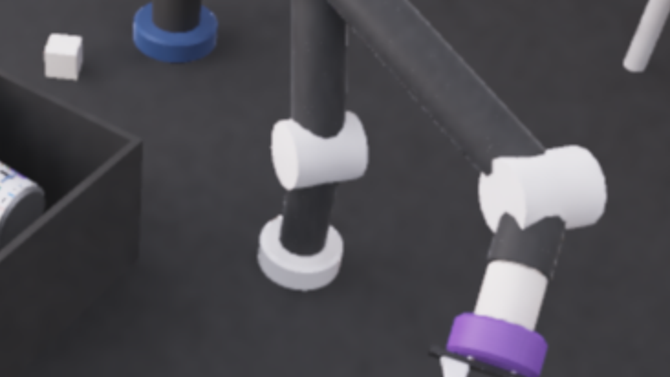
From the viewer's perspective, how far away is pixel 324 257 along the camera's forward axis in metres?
1.118

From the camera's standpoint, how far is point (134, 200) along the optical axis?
41.34 inches

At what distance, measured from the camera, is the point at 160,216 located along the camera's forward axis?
117.4 cm

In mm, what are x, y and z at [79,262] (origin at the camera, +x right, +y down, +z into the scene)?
(-251, 74, 998)

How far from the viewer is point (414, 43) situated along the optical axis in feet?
2.994

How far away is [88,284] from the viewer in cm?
103.7

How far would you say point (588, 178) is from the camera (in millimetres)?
882

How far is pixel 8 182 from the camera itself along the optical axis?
0.966 meters

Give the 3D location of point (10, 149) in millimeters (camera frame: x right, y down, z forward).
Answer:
(-362, -44, 1116)

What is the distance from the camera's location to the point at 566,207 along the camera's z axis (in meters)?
0.876

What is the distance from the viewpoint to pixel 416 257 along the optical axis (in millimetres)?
1190
